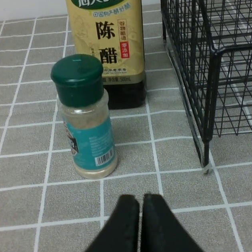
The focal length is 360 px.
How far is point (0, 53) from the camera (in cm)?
47.5
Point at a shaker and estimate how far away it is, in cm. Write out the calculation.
Pixel: (85, 119)
Endpoints: (63, 121), (108, 112)
Size in pixels = √((108 - 63)² + (121 - 112)²) = 46 px
Actual size ≈ 3.3 cm
Distance = focal length × actual size / size in pixels = 360 × 3.3 / 46 = 25.8 cm
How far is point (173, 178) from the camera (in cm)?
29.6
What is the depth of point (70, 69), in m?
0.24
